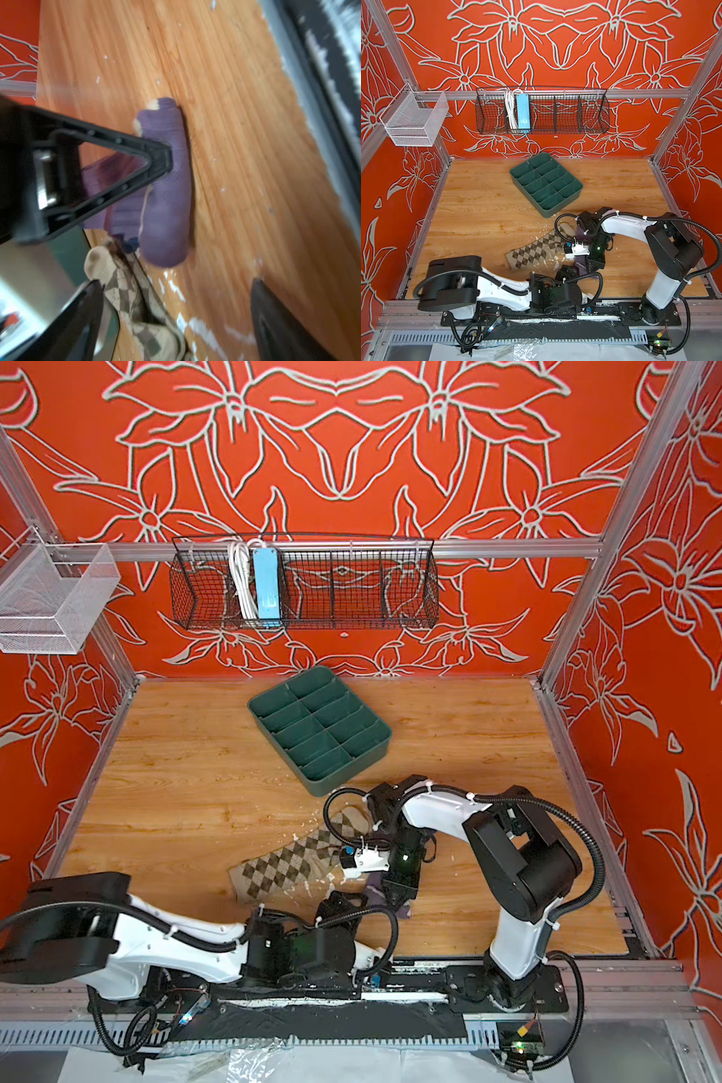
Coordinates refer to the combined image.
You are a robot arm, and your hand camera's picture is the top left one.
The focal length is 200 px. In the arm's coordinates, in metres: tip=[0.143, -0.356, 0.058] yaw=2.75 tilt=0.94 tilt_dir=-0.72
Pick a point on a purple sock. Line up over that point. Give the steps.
Purple sock: pixel (165, 187)
Where the gripper would land: (230, 255)
Gap right in the image ≈ -0.034 m
Gap up in the image ≈ 0.036 m
Image right, in the arm's axes = (cos(yaw), sin(yaw)) = (cos(2.75), sin(2.75)) = (-0.924, 0.382)
Image up, in the arm's axes = (-sin(yaw), cos(yaw)) = (-0.382, -0.924)
Move = gap right × image right + gap up × image up = -0.034 × (-0.924, 0.382) + 0.036 × (-0.382, -0.924) = (0.018, -0.046) m
Target = tip + move = (0.143, -0.356) + (0.018, -0.046) = (0.161, -0.402) m
Distance to move = √(0.018² + (-0.046)²) = 0.049 m
Lined up before moving (within 0.02 m)? 0.049 ≥ 0.02, so no
